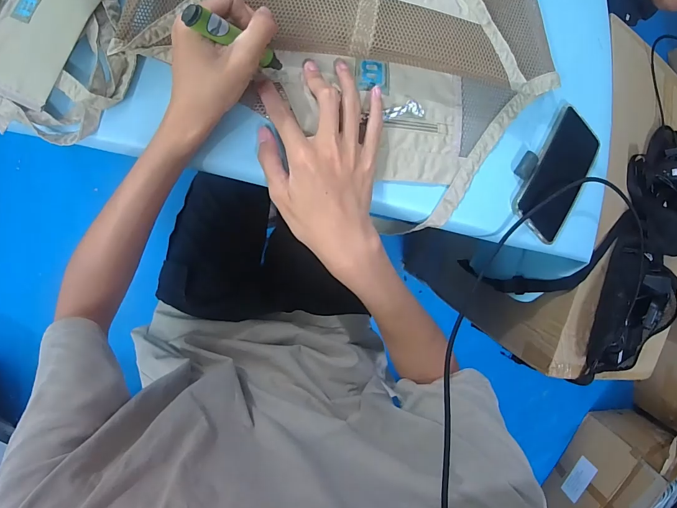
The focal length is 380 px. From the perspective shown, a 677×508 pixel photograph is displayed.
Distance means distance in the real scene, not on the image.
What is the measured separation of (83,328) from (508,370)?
1519 mm

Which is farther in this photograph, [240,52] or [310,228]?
[310,228]

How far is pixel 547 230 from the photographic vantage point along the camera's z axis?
419 mm

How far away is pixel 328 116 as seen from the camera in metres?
0.31

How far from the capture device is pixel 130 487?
208mm

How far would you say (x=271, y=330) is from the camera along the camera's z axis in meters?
0.52

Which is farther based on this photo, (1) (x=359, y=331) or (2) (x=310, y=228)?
(1) (x=359, y=331)

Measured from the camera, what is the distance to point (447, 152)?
0.38 metres

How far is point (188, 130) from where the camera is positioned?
283 millimetres

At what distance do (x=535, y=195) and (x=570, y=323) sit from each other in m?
0.24

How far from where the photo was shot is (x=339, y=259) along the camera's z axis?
343 mm

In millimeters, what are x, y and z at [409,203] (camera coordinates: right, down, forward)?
(73, -50, 385)

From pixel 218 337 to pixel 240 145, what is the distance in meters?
0.27

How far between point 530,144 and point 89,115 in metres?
0.49

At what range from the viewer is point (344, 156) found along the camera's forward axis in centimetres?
32.5

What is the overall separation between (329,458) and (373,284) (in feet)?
0.61

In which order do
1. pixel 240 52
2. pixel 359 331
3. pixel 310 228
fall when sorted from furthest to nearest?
pixel 359 331 > pixel 310 228 > pixel 240 52

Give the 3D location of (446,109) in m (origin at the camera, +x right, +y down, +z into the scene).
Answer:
(0.117, -0.147, 0.369)

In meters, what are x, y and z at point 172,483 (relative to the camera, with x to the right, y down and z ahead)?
(-0.115, 0.180, 0.232)

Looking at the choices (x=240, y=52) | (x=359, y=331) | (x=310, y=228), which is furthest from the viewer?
(x=359, y=331)

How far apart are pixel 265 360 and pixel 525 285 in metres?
0.40

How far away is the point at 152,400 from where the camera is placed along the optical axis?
0.32m
